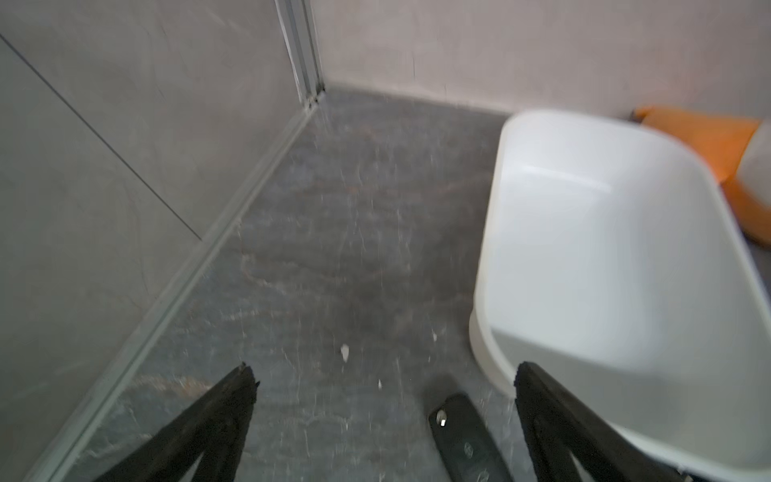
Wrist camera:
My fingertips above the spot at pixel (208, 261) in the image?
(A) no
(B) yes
A
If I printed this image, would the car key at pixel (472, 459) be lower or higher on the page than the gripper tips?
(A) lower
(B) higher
A
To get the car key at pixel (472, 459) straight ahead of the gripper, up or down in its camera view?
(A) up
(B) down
B
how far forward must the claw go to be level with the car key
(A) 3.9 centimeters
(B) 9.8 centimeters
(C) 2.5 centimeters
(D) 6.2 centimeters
C
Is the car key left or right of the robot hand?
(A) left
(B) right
B
